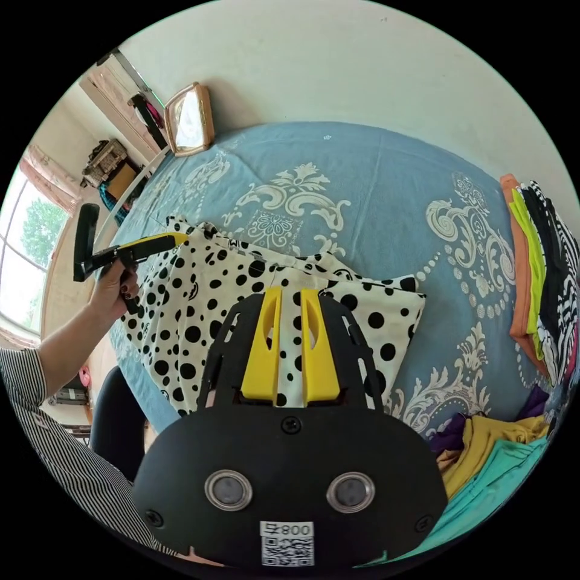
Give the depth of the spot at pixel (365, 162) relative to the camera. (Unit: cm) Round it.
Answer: ~33 centimeters.
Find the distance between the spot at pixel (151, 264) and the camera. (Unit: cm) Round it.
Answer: ~43 centimeters.
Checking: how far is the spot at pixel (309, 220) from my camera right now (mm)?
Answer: ~323 millimeters.
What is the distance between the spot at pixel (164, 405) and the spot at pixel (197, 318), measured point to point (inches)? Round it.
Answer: ~10 inches.
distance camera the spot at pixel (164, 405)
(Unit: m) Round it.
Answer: ~0.28 meters.
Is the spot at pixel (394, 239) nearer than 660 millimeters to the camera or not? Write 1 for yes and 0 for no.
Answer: 1
